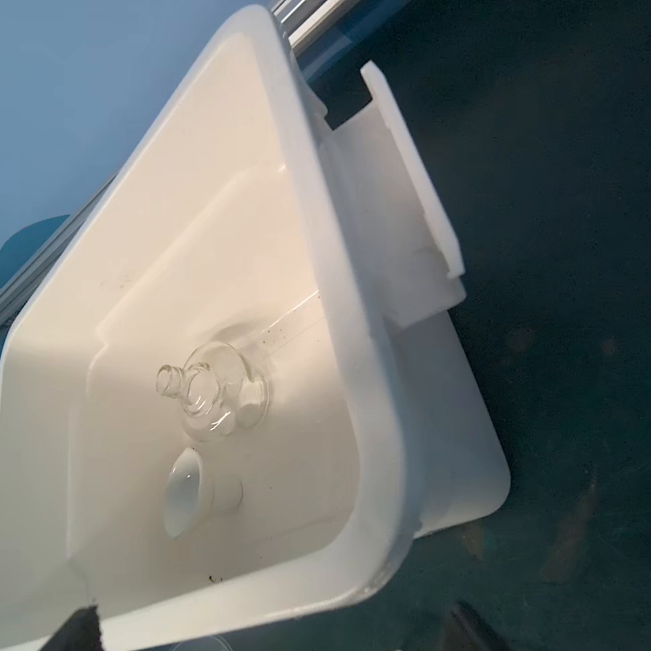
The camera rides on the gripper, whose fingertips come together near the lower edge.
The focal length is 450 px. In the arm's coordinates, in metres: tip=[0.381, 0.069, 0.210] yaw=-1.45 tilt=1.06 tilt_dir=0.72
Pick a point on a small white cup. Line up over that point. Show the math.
Small white cup: pixel (206, 491)
Where the gripper would land: (338, 612)
Gap right in the picture ≈ -0.227 m
Gap up in the picture ≈ 0.052 m
Picture right, in the arm's axes = (cos(yaw), sin(yaw)) = (cos(-1.45), sin(-1.45)) = (0.121, -0.993)
Picture up, in the arm's axes = (-sin(yaw), cos(yaw)) = (0.993, 0.121)
Move = gap right * picture right + gap up * picture up = -0.227 * (0.121, -0.993) + 0.052 * (0.993, 0.121) = (0.024, 0.232) m
Goal = tip + move = (0.381, 0.069) + (0.024, 0.232) = (0.405, 0.301) m
Length of the move = sqrt(0.024^2 + 0.232^2) = 0.233 m
Already lined up (within 0.02 m)? 0.233 >= 0.02, so no
